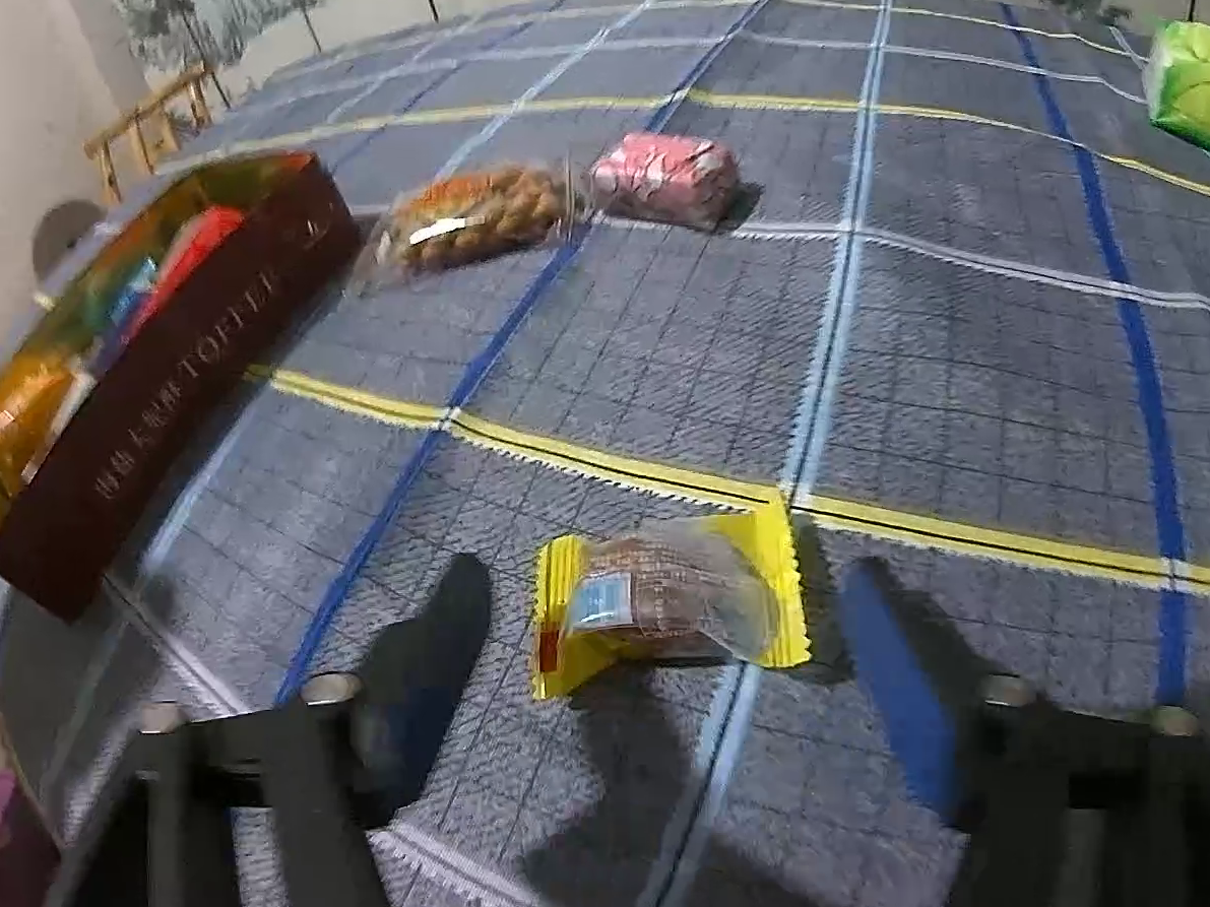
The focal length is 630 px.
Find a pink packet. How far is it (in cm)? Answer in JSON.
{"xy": [662, 180], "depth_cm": 21.5}
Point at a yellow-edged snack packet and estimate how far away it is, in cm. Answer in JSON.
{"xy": [666, 606], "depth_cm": 11.9}
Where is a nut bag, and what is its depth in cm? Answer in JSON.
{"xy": [469, 215], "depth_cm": 23.1}
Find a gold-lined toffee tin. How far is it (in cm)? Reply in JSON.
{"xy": [154, 363], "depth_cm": 18.2}
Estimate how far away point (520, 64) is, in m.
0.404
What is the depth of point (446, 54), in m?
0.474
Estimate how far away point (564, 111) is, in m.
0.325
